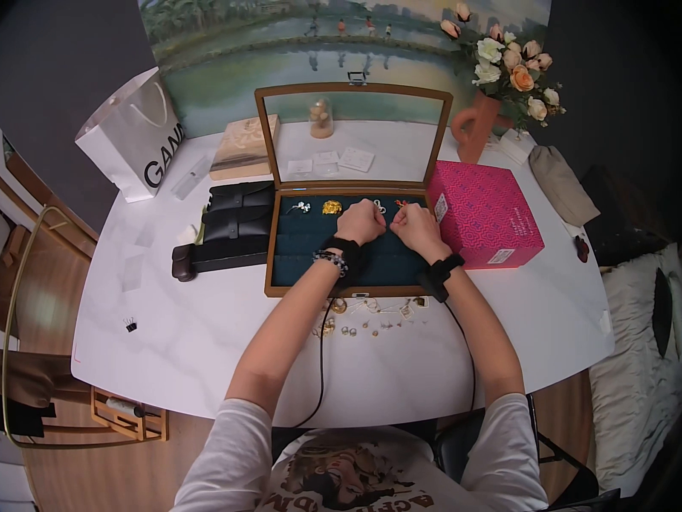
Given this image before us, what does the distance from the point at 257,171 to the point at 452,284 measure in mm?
524

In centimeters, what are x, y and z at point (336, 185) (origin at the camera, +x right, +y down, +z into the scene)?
(-1.0, -16.1, 58.6)

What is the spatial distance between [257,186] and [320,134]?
11.35 inches

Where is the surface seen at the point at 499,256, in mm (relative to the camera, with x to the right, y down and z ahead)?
(324, -2, 464)

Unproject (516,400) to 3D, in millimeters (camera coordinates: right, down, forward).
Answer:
(260, 201, 272)

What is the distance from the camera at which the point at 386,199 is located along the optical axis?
0.579 m

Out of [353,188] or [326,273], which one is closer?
[326,273]

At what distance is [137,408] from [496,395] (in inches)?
50.11

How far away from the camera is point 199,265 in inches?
19.27

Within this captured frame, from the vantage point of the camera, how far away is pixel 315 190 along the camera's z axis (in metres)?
0.586

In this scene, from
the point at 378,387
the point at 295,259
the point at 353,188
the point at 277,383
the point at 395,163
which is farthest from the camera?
the point at 395,163

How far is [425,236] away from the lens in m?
0.434

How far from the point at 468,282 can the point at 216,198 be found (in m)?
0.580

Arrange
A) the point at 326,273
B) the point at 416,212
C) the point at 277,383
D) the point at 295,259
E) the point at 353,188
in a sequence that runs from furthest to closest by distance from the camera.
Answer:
the point at 353,188, the point at 295,259, the point at 416,212, the point at 326,273, the point at 277,383

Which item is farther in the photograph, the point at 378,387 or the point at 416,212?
the point at 416,212

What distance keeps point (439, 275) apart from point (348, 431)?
379mm

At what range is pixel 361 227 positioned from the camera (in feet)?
1.400

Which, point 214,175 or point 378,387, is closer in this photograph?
point 378,387

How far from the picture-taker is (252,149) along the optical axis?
64.6 cm

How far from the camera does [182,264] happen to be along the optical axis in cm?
47.9

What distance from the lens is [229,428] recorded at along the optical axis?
21.9 centimetres

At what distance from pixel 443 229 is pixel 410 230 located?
0.096 m

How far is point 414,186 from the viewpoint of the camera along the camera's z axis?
1.946 feet
